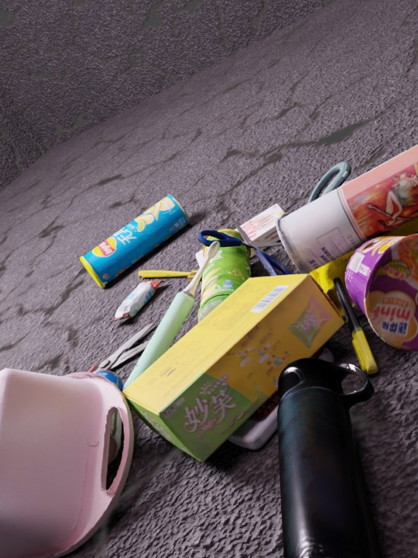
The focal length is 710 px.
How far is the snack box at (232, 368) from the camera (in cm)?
75.8
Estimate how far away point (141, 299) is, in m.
1.134
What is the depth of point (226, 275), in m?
0.918
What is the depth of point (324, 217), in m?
0.973
